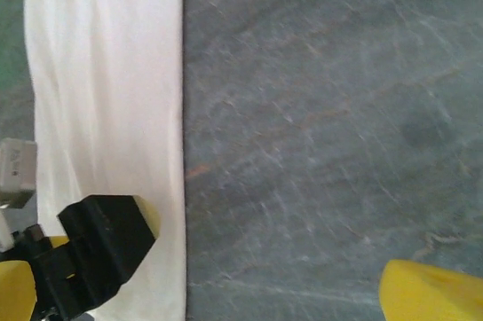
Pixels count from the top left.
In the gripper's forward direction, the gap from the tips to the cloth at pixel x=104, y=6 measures 27.4cm.
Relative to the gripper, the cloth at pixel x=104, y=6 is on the left.
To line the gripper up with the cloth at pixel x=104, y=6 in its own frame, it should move 9.3cm to the left and 4.9cm up.
